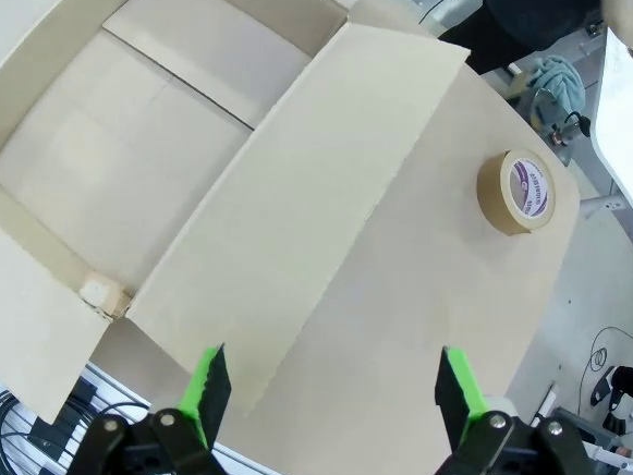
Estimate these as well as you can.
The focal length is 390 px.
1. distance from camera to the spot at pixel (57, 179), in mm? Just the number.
351
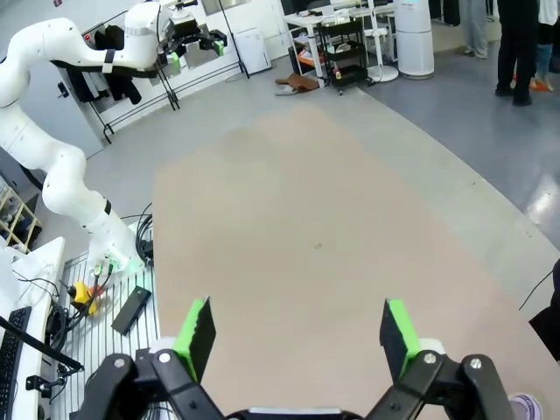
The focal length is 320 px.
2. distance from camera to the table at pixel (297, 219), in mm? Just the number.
667
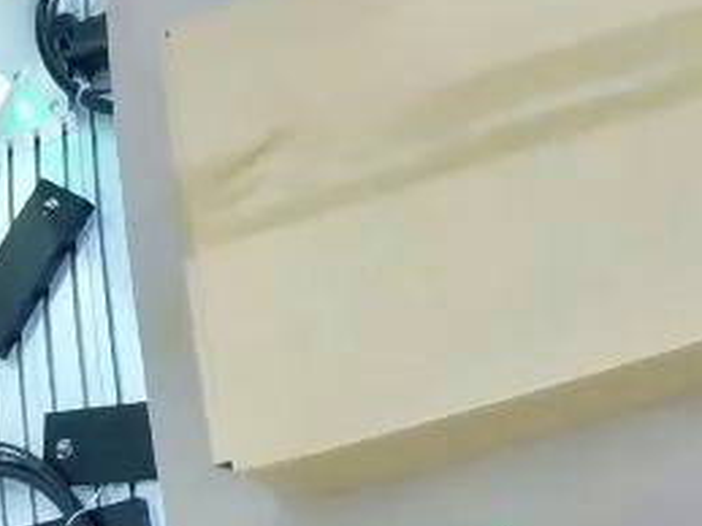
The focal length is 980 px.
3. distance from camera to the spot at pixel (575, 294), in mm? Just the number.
397
